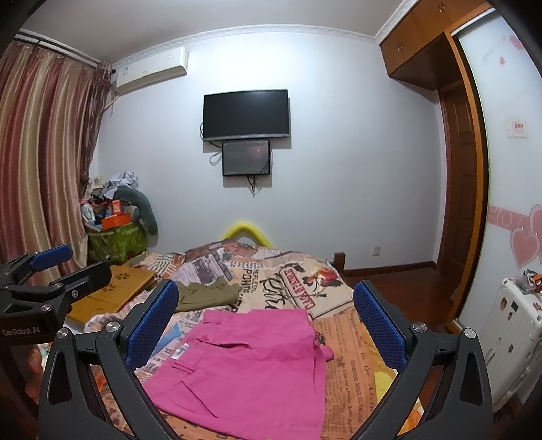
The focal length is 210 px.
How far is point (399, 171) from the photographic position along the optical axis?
5.504 ft

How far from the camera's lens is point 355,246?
185.8 cm

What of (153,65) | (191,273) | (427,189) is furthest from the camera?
(427,189)

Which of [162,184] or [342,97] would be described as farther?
[162,184]

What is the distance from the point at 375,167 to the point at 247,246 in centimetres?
139.8

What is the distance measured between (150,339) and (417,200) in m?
2.344

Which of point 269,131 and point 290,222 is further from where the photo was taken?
point 290,222

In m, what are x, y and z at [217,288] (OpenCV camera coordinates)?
(-0.178, 0.241, 0.750)

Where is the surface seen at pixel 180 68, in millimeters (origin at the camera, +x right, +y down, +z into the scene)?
(-794, -1471, 1451)

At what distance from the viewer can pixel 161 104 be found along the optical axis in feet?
5.331

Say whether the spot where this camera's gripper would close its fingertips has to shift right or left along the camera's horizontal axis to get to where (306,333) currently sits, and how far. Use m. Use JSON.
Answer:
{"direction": "right", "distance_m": 0.107}

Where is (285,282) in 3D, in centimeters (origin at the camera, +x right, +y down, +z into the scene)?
(8.0, 23.0, 80.4)

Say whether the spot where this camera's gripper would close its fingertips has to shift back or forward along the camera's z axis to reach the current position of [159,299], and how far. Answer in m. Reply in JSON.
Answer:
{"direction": "back", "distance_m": 0.043}

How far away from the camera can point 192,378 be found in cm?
29.1

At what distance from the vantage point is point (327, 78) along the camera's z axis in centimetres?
151.6

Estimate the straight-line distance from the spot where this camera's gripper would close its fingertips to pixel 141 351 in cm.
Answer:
8.5

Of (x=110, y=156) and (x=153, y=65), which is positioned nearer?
(x=153, y=65)

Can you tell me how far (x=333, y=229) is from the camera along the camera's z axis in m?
1.822

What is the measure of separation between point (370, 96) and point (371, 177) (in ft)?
2.633

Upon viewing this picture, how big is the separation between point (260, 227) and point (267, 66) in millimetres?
1513

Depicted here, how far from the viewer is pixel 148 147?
1720 mm

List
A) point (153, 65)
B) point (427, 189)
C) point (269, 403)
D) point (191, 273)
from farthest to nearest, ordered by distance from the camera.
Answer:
point (427, 189), point (153, 65), point (191, 273), point (269, 403)

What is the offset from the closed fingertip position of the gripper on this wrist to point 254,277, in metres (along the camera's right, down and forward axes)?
(-0.046, 0.189, 0.741)

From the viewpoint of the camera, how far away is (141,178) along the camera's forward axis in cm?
178.1

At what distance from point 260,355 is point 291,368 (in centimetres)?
7.6

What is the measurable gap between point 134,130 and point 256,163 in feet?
4.426

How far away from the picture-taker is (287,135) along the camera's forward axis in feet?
5.268
